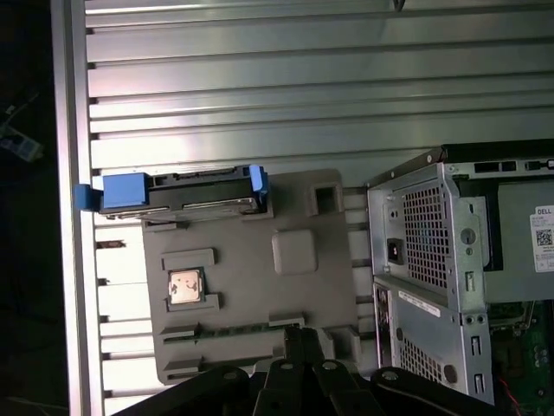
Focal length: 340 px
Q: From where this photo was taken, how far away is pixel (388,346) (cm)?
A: It's 33.0cm away.
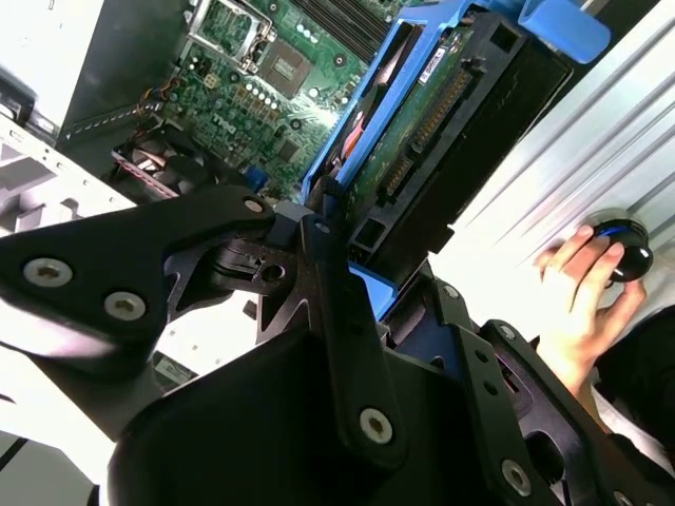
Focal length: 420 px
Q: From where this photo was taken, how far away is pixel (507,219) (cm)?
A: It's 45.6cm away.
